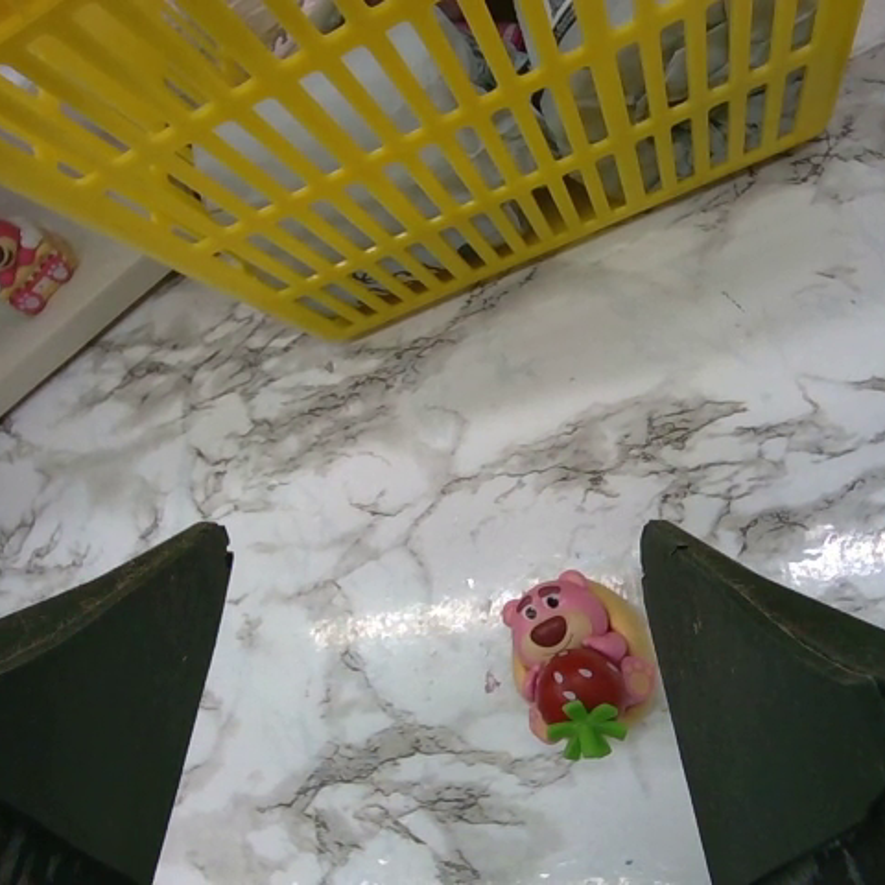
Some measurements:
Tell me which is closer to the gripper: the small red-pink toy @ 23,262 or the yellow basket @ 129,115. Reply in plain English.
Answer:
Of the two candidates, the small red-pink toy @ 23,262 and the yellow basket @ 129,115, the one nearest the TCP is the yellow basket.
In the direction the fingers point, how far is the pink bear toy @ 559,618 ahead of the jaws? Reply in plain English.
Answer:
The gripper's remaining advance to be level with the pink bear toy @ 559,618 is 1.5 inches.
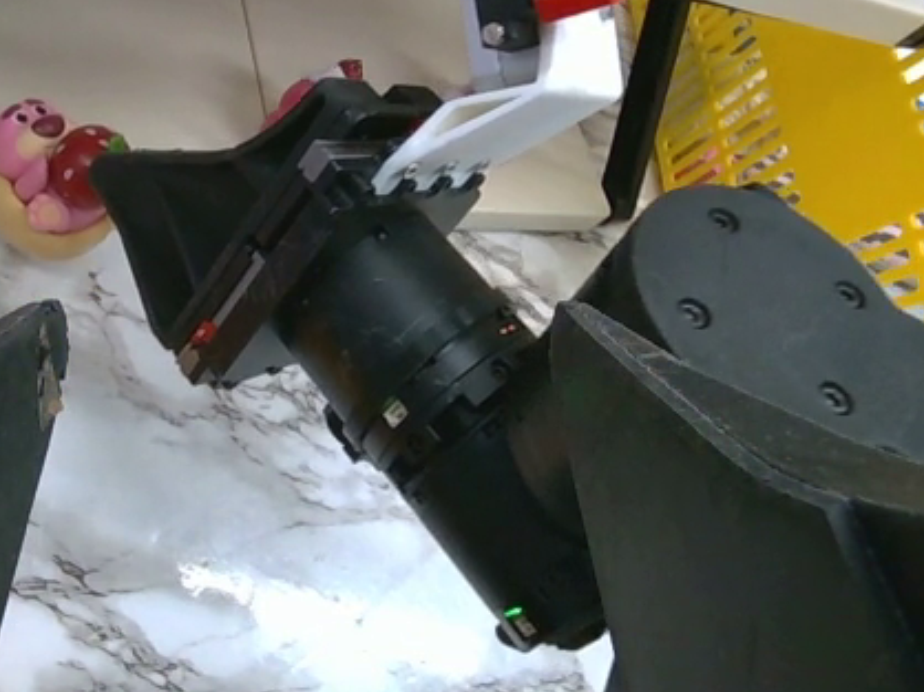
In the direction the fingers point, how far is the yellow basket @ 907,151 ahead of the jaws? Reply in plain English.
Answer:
The gripper's remaining advance to be level with the yellow basket @ 907,151 is 9.0 inches.
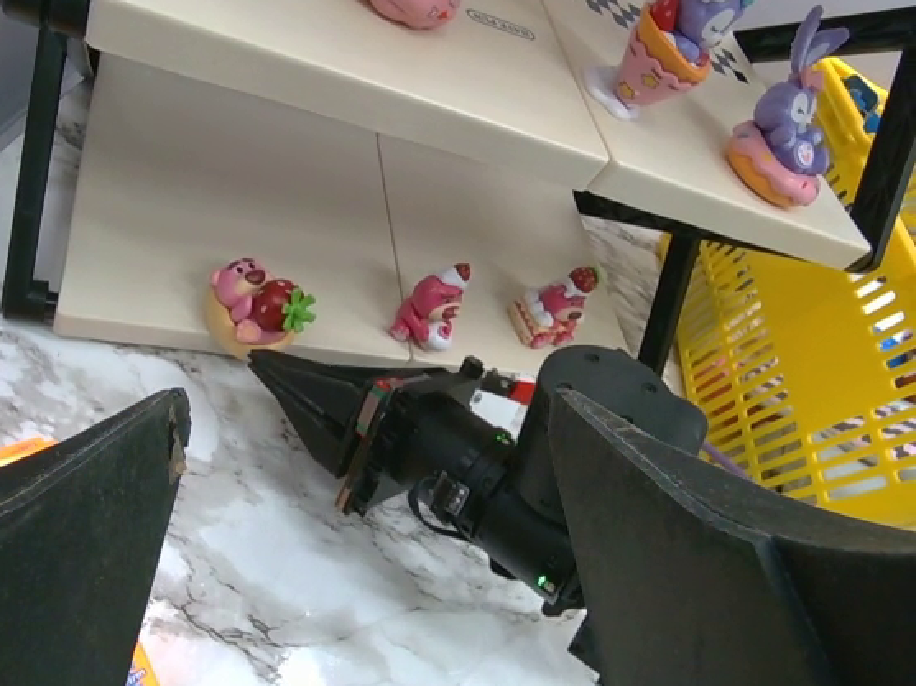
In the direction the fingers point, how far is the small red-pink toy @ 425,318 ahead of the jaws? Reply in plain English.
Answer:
The gripper's remaining advance to be level with the small red-pink toy @ 425,318 is 8.3 inches.
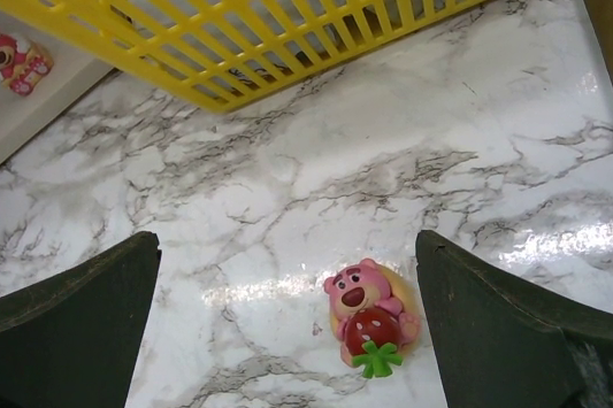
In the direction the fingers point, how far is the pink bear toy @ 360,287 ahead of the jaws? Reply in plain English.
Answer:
The gripper's remaining advance to be level with the pink bear toy @ 360,287 is 1.6 inches.
